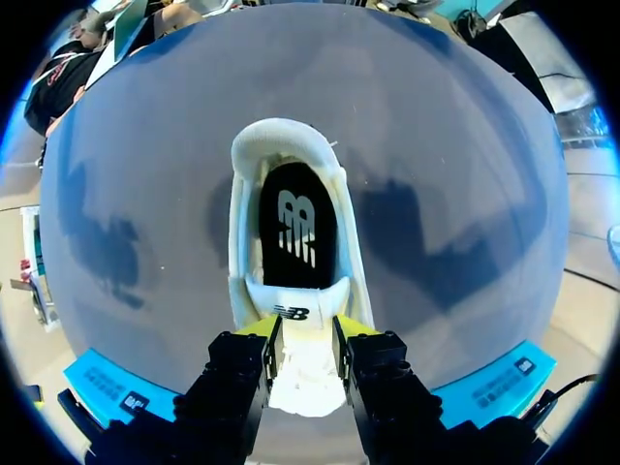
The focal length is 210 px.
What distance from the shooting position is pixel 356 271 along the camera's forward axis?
0.374ft

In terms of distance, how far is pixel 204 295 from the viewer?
20.5cm

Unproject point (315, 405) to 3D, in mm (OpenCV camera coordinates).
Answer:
(7, 167, 152)

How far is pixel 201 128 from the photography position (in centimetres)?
18.2

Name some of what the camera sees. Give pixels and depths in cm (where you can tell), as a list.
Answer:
- black insole [297,228]: 15.5 cm
- tongue [305,368]

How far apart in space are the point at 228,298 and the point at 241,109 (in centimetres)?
20.6

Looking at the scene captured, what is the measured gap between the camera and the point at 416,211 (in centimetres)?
19.6

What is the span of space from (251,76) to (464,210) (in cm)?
29.9

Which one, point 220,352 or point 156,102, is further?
point 156,102

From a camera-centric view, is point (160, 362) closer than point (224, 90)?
No

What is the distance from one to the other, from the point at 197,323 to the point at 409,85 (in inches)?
15.40

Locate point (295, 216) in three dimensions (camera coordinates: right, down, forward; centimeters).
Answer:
(-0.9, -1.5, 15.4)

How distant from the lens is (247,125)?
183mm

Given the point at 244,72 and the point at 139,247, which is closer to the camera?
the point at 244,72

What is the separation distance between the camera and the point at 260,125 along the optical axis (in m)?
0.075

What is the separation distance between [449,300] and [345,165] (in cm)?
21.2

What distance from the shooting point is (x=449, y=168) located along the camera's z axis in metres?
0.190

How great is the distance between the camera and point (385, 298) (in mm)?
207
